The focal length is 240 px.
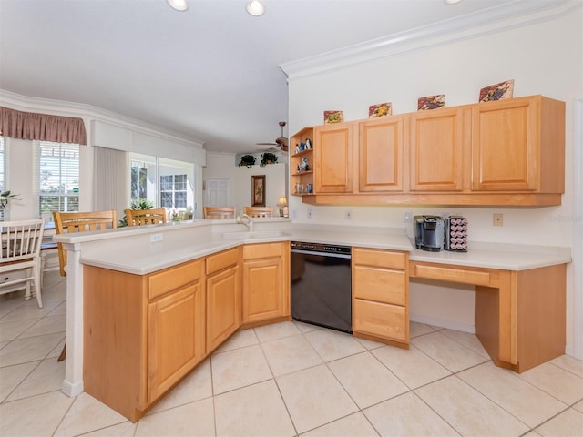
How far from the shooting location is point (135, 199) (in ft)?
17.5

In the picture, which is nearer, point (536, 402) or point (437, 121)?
point (536, 402)

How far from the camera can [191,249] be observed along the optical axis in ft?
6.00

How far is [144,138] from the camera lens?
5.30 m

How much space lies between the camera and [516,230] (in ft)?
7.02

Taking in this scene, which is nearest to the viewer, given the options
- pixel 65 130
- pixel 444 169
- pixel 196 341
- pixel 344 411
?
pixel 344 411

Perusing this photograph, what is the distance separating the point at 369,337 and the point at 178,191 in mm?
6172

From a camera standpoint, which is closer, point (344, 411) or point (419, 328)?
point (344, 411)

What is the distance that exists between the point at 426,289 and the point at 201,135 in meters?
5.84

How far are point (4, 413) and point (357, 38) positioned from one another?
3.90 metres

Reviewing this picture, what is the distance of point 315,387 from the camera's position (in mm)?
1645

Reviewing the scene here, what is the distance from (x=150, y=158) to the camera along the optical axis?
223 inches

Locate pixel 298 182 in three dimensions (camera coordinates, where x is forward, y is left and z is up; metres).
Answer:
(3.06, -0.09, 0.45)

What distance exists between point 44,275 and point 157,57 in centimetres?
391

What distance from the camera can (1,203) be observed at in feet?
12.3

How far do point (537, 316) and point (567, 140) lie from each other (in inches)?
55.1

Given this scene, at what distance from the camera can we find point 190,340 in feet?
5.46

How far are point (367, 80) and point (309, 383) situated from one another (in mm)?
2926

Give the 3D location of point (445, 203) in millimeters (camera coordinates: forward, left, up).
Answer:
(2139, -1350, 131)

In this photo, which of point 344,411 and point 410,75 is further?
point 410,75

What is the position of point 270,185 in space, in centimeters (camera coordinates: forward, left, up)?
(765, 67, 104)

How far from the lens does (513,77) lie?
6.95 feet

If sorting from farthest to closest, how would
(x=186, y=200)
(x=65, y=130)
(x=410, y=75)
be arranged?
(x=186, y=200)
(x=65, y=130)
(x=410, y=75)
